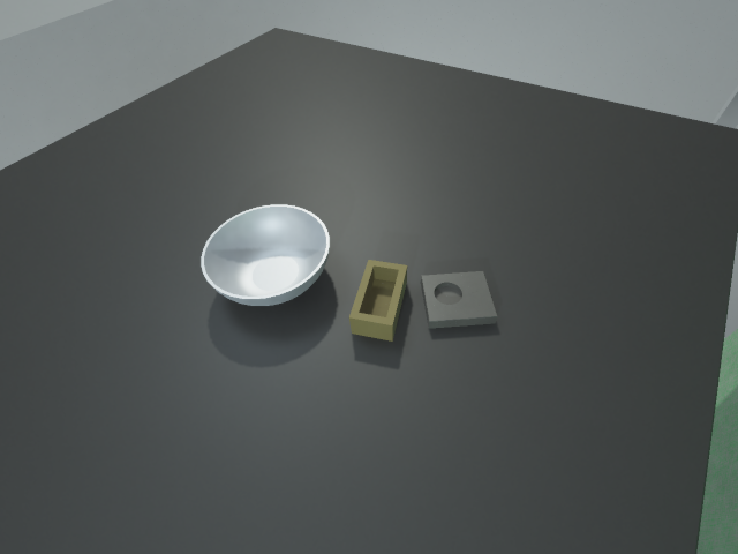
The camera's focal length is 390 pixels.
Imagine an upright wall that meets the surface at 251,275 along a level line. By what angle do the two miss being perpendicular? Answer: 3°
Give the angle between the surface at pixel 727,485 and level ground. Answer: 90°
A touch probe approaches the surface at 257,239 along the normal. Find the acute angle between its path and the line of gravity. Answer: 45°
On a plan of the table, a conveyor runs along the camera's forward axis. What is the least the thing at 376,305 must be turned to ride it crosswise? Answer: 76°
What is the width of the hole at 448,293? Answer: 1 in
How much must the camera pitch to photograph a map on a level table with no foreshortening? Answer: 39°
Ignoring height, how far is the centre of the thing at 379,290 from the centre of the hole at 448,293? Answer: 3 in
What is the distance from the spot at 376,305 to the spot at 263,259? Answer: 6 in
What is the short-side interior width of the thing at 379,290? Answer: 1 in
